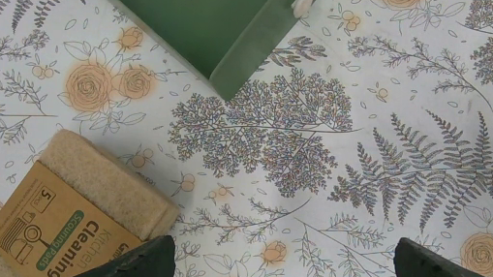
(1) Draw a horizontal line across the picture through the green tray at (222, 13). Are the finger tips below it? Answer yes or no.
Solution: Yes.
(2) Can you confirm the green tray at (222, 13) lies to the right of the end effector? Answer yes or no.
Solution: No
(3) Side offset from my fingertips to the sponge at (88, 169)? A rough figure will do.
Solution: Relative to the jaws, the side-to-side position of the sponge at (88, 169) is 14 cm left.
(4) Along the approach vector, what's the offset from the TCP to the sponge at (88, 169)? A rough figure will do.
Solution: Projected onto the approach axis, the distance from the fingertips to the sponge at (88, 169) comes to 11 cm.
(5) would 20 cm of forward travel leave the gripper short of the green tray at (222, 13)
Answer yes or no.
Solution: Yes
